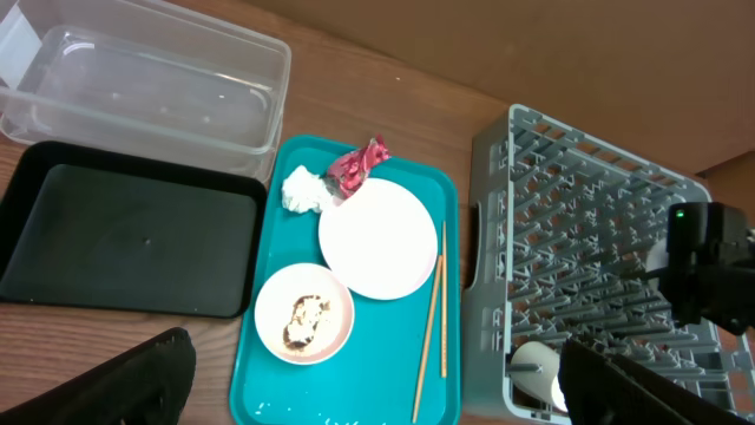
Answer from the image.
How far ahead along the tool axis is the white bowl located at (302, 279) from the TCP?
Around 333 millimeters to go.

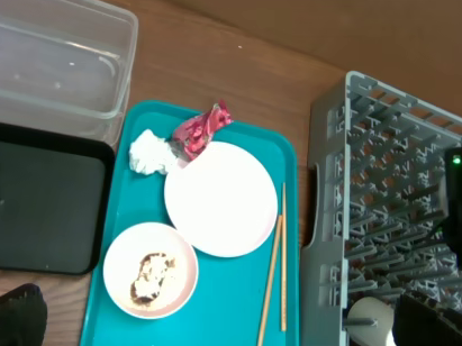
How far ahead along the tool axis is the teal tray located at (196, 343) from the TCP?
Around 272 millimeters to go.

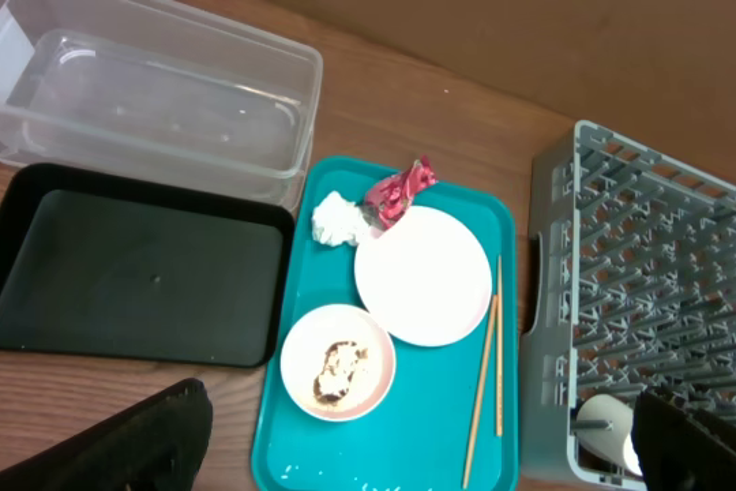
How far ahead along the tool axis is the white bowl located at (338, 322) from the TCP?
Around 334 millimeters to go.

